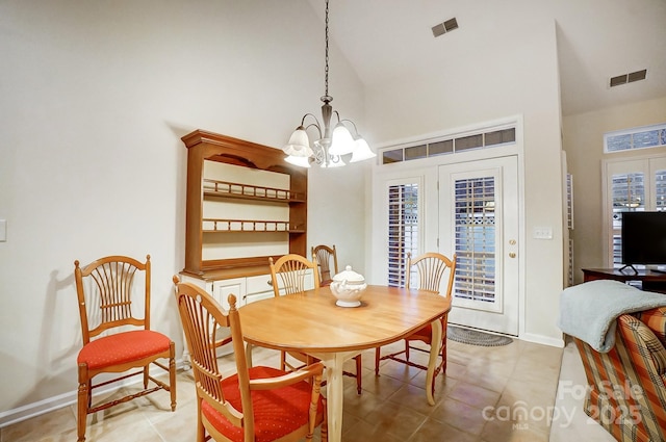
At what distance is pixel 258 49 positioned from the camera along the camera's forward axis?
3.35 meters

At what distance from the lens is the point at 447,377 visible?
243 centimetres

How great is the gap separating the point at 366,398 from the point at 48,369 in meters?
2.13

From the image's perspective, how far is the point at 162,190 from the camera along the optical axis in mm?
2555

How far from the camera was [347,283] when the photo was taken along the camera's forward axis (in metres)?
1.77

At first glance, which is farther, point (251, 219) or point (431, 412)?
point (251, 219)

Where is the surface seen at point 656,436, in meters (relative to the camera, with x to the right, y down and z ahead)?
(1.57, 1.05, 1.48)

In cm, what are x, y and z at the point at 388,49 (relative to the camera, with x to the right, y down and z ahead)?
(75, -230, 407)

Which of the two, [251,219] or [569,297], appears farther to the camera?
[251,219]

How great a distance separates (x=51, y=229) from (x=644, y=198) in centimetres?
637

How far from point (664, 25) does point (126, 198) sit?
5.26m

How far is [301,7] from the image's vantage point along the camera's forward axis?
3852 millimetres

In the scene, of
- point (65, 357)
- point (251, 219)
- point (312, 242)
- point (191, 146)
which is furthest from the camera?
point (312, 242)

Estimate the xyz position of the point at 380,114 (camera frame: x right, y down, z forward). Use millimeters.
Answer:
(713, -1598, 4570)

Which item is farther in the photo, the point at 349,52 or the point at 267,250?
the point at 349,52

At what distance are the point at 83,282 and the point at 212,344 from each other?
67.6 inches

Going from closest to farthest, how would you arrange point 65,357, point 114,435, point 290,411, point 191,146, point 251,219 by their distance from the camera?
point 290,411 → point 114,435 → point 65,357 → point 191,146 → point 251,219

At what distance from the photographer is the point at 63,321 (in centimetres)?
207

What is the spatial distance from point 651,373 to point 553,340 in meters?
1.90

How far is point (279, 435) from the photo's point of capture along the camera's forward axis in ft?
3.61

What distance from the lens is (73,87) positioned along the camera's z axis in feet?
6.95

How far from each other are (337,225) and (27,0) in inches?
133

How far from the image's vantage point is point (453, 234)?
3.75 metres
